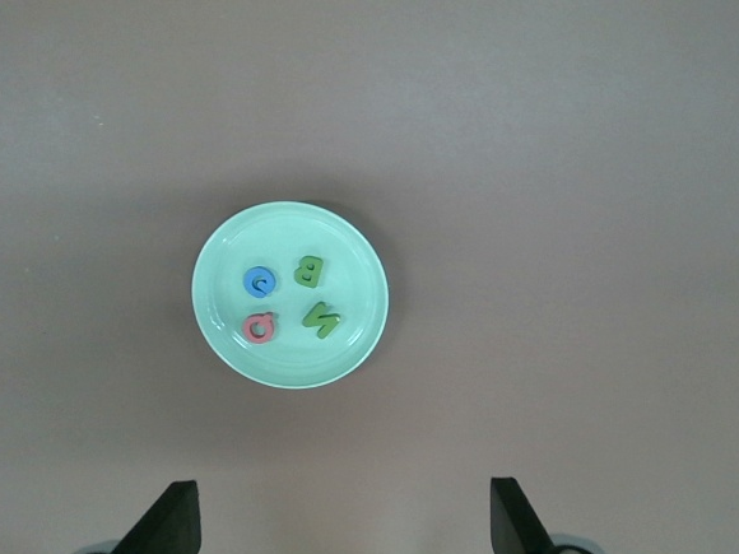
The green plate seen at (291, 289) closer than 16cm to the fingertips? (Y/N) N
